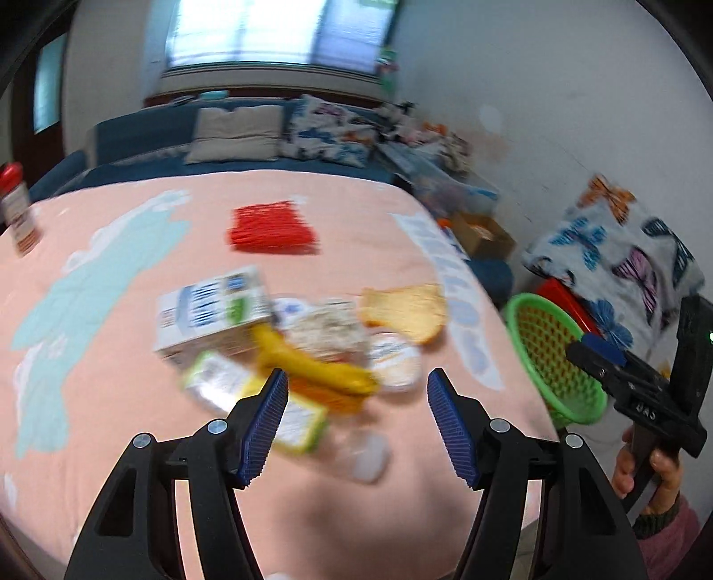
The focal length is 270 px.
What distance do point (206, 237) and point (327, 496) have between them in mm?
369

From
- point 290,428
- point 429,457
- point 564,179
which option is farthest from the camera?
point 564,179

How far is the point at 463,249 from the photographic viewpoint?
109.4 centimetres

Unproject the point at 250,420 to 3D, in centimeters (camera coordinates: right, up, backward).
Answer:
(-3.5, -3.9, -8.1)

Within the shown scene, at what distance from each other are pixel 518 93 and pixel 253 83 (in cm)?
205.7

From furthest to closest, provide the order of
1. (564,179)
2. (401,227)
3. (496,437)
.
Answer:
(564,179) → (401,227) → (496,437)

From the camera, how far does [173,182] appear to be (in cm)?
46.0

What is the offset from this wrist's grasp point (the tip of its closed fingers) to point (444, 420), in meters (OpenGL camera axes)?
(0.034, -0.009, 0.038)

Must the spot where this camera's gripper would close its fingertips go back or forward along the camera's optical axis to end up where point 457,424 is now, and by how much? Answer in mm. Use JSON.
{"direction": "back", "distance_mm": 50}

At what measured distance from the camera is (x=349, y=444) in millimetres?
213

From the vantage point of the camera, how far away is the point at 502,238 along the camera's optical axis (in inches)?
43.15

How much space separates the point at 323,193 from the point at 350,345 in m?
0.408

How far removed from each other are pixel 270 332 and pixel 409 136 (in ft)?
5.920

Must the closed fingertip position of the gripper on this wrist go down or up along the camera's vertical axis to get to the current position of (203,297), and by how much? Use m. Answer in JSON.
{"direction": "up", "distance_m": 0.041}

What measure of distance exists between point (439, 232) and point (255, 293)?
42.0cm

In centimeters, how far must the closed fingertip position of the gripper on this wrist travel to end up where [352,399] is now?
7.1

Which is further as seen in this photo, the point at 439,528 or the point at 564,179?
the point at 564,179

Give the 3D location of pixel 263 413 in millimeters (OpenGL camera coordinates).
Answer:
(-32, -38, -87)

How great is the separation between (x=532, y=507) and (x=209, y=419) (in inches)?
13.34

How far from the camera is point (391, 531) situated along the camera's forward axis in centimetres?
16.3

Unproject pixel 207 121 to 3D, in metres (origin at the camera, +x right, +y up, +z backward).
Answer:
(-0.948, 1.168, -1.282)

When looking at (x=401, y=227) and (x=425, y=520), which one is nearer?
(x=425, y=520)

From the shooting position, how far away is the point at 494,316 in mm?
379

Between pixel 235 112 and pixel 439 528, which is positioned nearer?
pixel 439 528

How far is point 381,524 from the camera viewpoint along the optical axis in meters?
0.167

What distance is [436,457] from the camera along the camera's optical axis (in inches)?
8.57

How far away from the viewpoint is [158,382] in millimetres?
204
